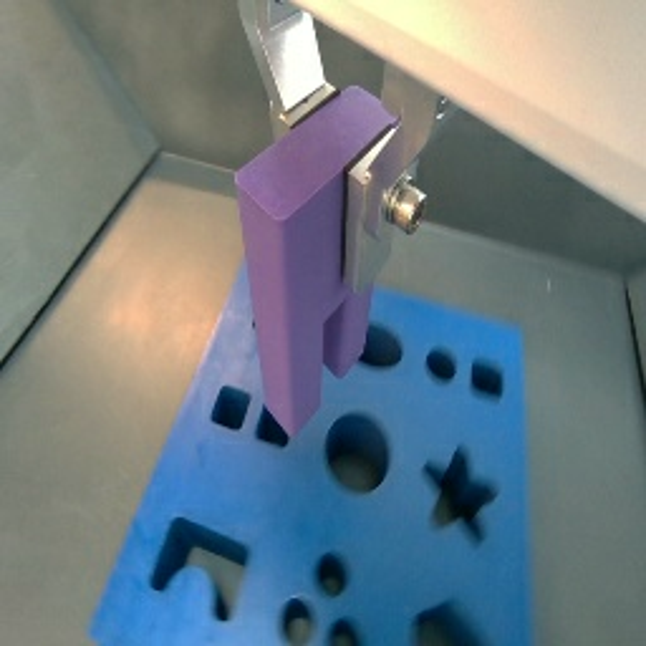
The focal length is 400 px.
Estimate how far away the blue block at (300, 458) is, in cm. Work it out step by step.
Real size ≈ 23.8 cm
Edges: (160, 458), (526, 458)
Size in the image = 526 - 160 = 366 px
Distance from the camera = focal length * real size / size in the image = 400 * 23.8 / 366 = 26.0 cm
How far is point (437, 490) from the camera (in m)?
0.268
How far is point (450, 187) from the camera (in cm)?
41.0
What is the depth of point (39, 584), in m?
0.264
